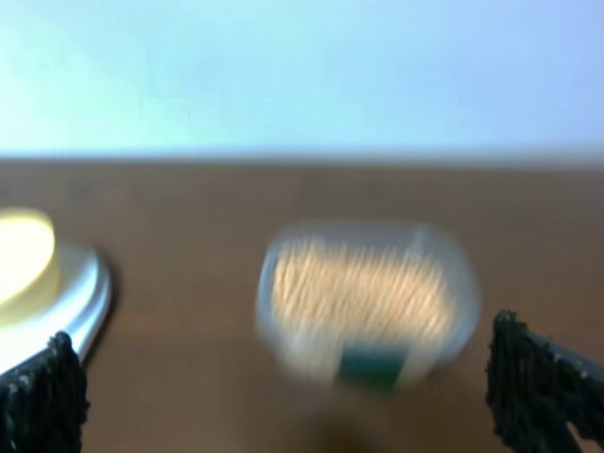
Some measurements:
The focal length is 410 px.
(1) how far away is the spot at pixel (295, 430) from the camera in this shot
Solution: 30 centimetres
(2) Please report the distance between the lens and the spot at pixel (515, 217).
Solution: 51 centimetres
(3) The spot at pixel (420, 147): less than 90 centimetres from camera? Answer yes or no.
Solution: yes
